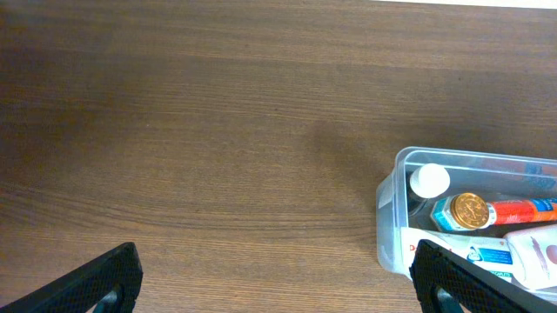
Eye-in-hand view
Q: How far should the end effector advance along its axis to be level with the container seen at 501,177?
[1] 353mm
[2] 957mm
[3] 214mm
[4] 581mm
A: [3] 214mm
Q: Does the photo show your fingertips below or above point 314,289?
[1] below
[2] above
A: [2] above
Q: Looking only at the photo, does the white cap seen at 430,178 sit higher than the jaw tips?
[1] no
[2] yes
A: [2] yes
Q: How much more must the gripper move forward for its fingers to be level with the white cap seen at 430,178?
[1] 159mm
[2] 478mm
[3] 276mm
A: [1] 159mm
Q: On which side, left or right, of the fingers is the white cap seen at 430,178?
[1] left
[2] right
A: [2] right
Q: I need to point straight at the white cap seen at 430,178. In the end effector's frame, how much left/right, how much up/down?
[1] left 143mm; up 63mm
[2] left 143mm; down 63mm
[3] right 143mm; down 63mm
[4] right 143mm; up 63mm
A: [3] right 143mm; down 63mm
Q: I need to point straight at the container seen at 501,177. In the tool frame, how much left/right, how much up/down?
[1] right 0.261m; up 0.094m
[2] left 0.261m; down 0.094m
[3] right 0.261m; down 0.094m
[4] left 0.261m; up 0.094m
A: [3] right 0.261m; down 0.094m
